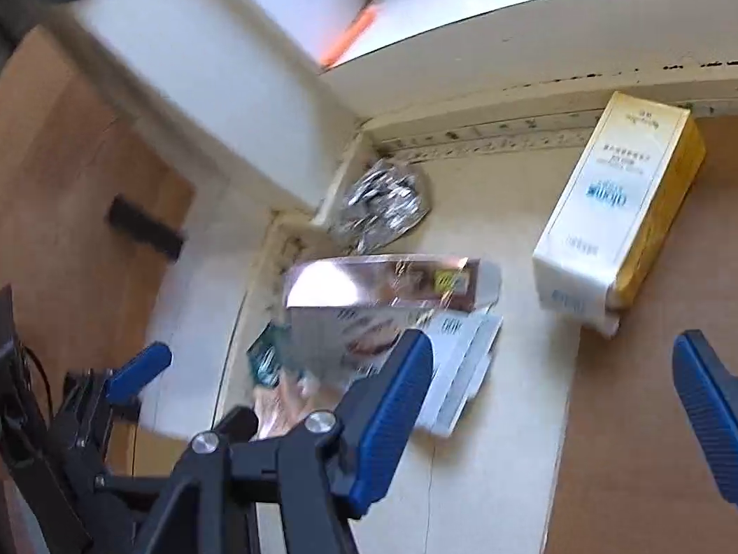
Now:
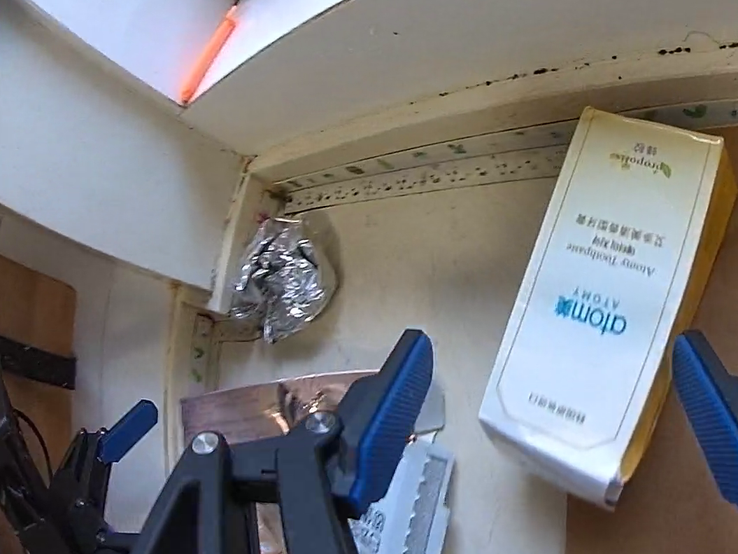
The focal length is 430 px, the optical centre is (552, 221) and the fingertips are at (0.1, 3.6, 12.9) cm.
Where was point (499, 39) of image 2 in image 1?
[566, 52]
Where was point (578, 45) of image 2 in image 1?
[614, 60]
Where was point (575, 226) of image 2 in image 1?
[602, 151]
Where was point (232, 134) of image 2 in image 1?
[355, 100]
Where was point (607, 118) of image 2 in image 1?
[626, 97]
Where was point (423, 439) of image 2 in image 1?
[480, 311]
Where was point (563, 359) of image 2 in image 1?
[588, 219]
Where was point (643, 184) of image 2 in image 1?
[642, 131]
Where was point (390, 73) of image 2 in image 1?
[493, 67]
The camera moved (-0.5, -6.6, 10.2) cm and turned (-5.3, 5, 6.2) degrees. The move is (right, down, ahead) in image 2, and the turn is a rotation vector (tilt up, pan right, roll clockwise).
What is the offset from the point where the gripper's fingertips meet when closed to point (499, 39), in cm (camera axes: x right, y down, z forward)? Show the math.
Same point in image 1: (566, 52)
Lens distortion: too large to triangulate
Estimated depth: about 16.7 cm
Right of the camera: about -2.2 cm
Down from the camera: about -7.6 cm
Offset = (right, down, depth) - fingertips = (-2.2, -7.6, 16.7) - (0.1, 3.6, 12.9) = (-2.3, -11.2, 3.8) cm
If I closed now, would that point be between the fingertips? no
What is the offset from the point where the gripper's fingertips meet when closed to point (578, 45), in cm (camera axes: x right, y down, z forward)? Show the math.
Same point in image 1: (614, 60)
Lens distortion: too large to triangulate
Estimated depth: about 16.8 cm
Right of the camera: about 1.1 cm
Down from the camera: about -7.3 cm
Offset = (right, down, depth) - fingertips = (1.1, -7.3, 16.8) - (0.1, 3.6, 12.9) = (1.0, -10.9, 3.9) cm
If I closed now, would that point be between the fingertips? no
